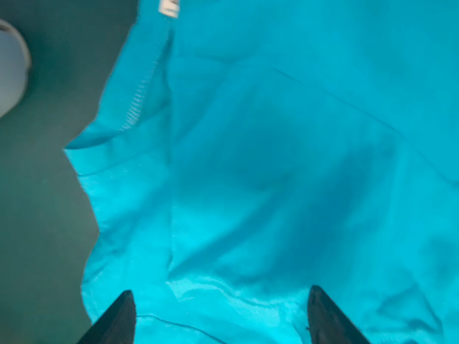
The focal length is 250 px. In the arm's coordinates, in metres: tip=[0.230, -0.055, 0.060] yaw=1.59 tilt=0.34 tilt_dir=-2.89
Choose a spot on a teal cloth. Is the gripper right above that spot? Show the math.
Teal cloth: at (335, 127)
Going straight down, the gripper lands at: (226, 229)
Offset right in the image ≈ 0.055 m
Offset up in the image ≈ 0.054 m
Image right, in the arm's axes = (cos(yaw), sin(yaw)) = (cos(1.59), sin(1.59)) = (-0.019, 1.000)
Image up, in the arm's axes = (-sin(yaw), cos(yaw)) = (-1.000, -0.019)
Move = offset right × image right + offset up × image up = 0.055 × (-0.019, 1.000) + 0.054 × (-1.000, -0.019) = (-0.055, 0.054) m
Goal = tip + move = (0.230, -0.055) + (-0.055, 0.054) = (0.175, -0.001) m
Length of the move = √((-0.055)² + 0.054²) = 0.077 m
Lined up (within 0.02 m)? 0.077 ≥ 0.02, so no
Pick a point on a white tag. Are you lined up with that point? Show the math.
White tag: at (168, 9)
Going straight down, the gripper lands at: (226, 229)
Offset right in the image ≈ -0.029 m
Offset up in the image ≈ 0.110 m
Image right, in the arm's axes = (cos(yaw), sin(yaw)) = (cos(1.59), sin(1.59)) = (-0.019, 1.000)
Image up, in the arm's axes = (-sin(yaw), cos(yaw)) = (-1.000, -0.019)
Move = offset right × image right + offset up × image up = -0.029 × (-0.019, 1.000) + 0.110 × (-1.000, -0.019) = (-0.109, -0.031) m
Goal = tip + move = (0.230, -0.055) + (-0.109, -0.031) = (0.121, -0.086) m
Length of the move = √((-0.109)² + (-0.031)²) = 0.113 m
Lined up (within 0.02 m)? 0.113 ≥ 0.02, so no
